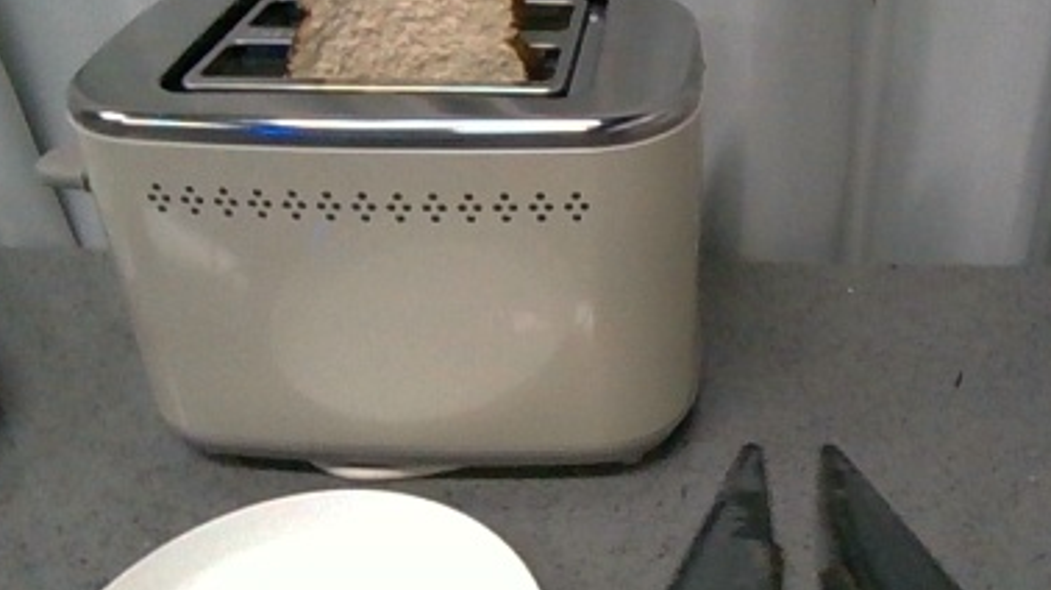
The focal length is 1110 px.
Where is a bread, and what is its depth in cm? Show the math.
Location: (396, 15)
Opposite edges: (301, 13), (521, 13)
Apparent size = 521 - 301 = 220 px
Real size: about 9.0 cm
Depth = focal length * real size / apparent size = 1110 * 9.0 / 220 = 45.4 cm
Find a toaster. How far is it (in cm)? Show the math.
Location: (382, 279)
Opposite edges: (103, 225), (698, 232)
Apparent size = sqrt((698 - 103)^2 + (232 - 225)^2) = 595 px
Real size: about 24.0 cm
Depth = focal length * real size / apparent size = 1110 * 24.0 / 595 = 44.8 cm
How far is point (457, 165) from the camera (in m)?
0.412
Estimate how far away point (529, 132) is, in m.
0.407
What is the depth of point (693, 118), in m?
0.436
